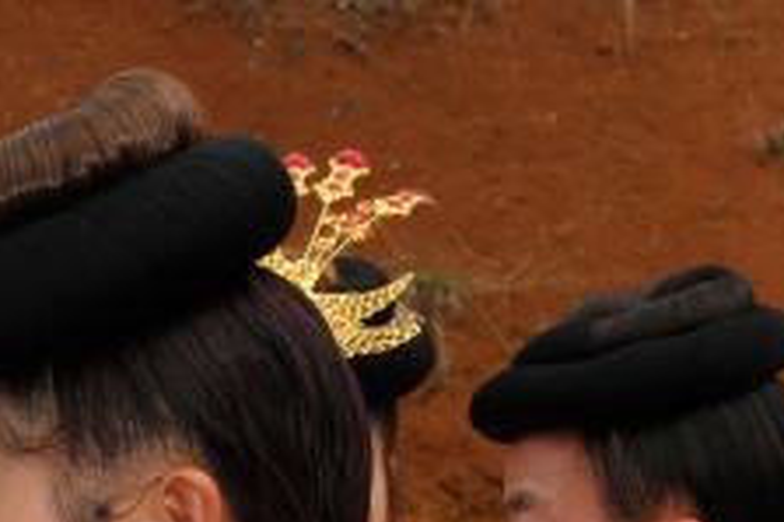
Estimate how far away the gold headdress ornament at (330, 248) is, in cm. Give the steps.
Endpoints: (346, 149), (346, 358)
Real span ≈ 18.0 cm
Apparent span = 358 − 149 = 209 px
Focal length ≈ 2790 px
Distance = focal length × real span ÷ apparent span = 2790 × 18.0 ÷ 209 = 240.3 cm
